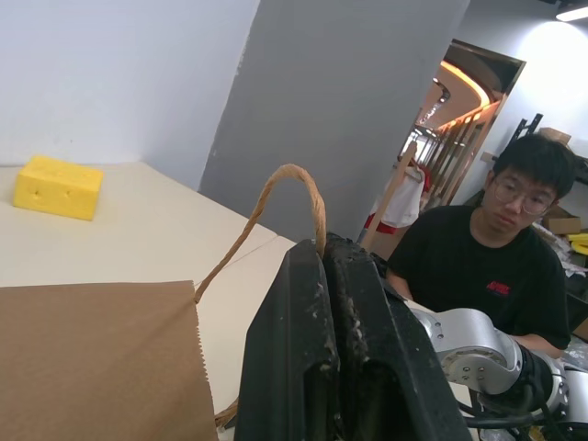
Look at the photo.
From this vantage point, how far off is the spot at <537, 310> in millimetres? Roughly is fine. 915 mm
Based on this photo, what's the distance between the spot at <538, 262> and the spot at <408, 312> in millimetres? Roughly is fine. 1035 mm
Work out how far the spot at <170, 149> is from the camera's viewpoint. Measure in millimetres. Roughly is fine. 888 mm
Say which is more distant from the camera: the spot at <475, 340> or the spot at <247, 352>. the spot at <475, 340>
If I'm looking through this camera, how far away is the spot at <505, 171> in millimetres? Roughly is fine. 839 mm
